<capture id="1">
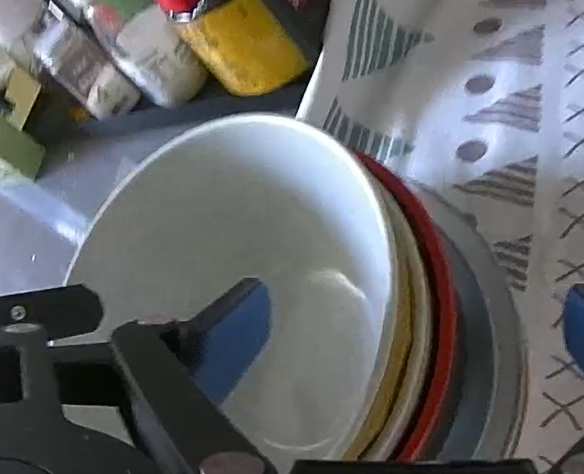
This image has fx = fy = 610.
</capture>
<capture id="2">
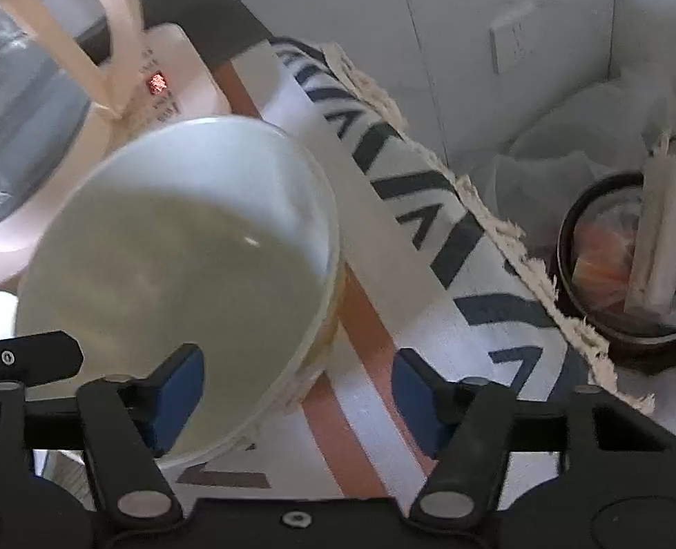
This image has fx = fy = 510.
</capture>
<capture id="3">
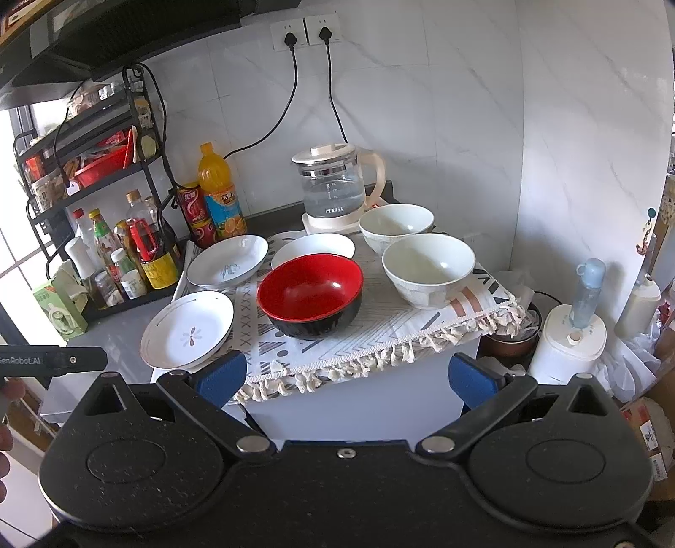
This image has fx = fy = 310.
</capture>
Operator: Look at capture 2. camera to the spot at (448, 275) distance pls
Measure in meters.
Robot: 0.219
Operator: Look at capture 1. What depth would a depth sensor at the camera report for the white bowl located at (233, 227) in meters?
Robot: 0.248
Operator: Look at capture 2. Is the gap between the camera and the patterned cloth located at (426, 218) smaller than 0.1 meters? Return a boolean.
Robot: False
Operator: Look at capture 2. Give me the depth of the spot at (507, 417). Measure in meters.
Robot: 0.082
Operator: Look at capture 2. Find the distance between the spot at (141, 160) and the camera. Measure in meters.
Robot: 0.221
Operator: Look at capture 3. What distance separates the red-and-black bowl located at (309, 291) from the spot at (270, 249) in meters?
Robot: 0.246
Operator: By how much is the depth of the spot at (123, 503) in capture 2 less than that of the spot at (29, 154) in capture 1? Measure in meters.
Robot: 0.488
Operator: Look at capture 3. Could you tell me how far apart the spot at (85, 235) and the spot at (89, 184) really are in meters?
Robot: 0.197
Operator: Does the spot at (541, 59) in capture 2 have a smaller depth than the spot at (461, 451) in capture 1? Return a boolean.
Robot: False
